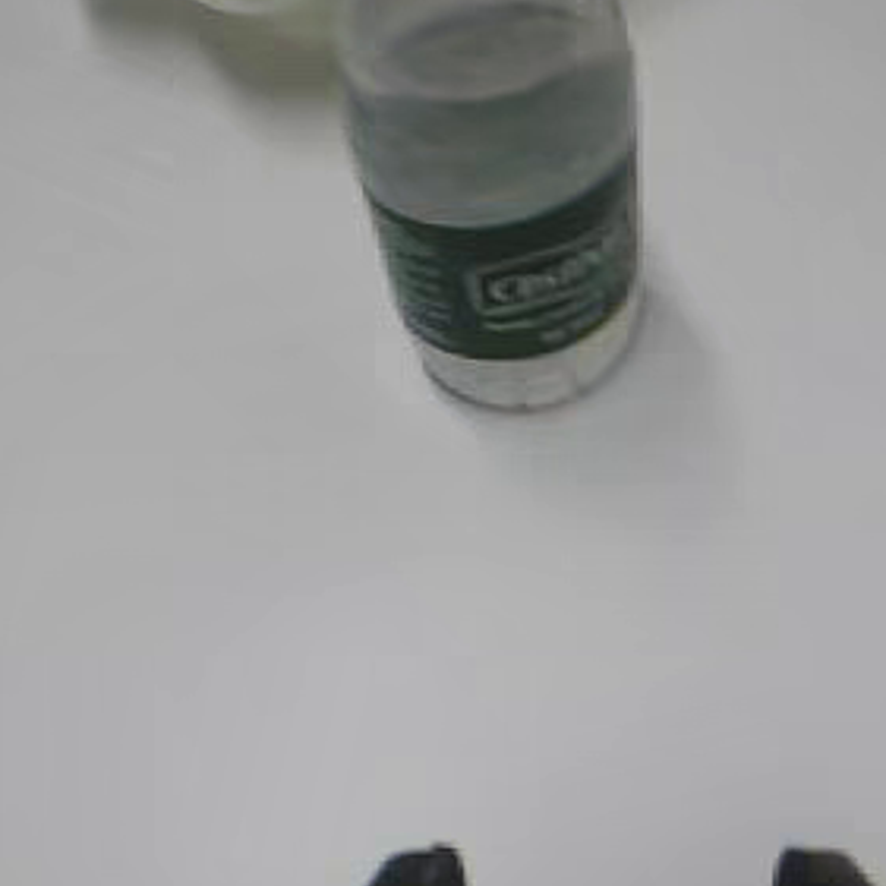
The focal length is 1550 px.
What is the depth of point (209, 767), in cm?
35.3
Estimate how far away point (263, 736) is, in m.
0.355
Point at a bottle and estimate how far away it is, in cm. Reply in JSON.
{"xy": [483, 29], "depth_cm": 28.9}
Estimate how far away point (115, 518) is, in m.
0.385
